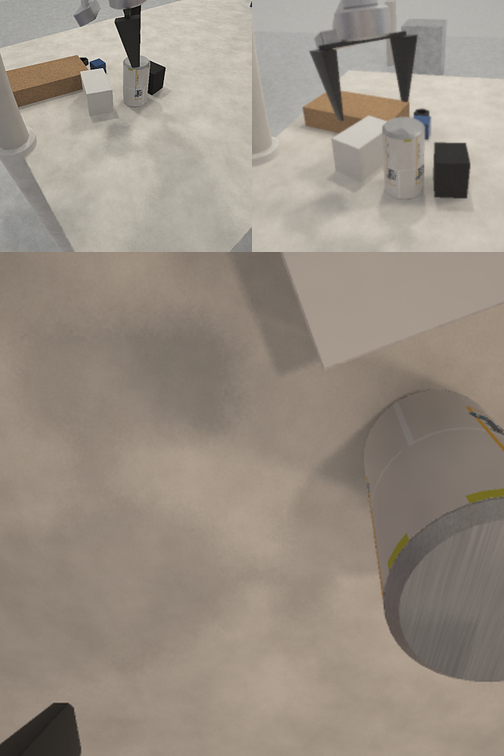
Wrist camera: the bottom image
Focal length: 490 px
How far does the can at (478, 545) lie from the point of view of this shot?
12.1 centimetres
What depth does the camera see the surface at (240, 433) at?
24.8 centimetres
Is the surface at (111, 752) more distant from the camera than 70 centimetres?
No
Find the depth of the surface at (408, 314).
14.5 centimetres
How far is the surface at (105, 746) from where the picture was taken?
37.7 centimetres
